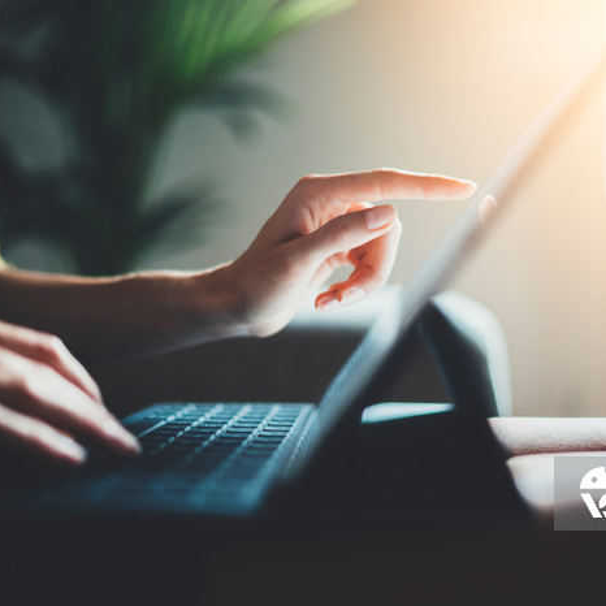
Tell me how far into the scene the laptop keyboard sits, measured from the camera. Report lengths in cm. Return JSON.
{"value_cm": 37.6}
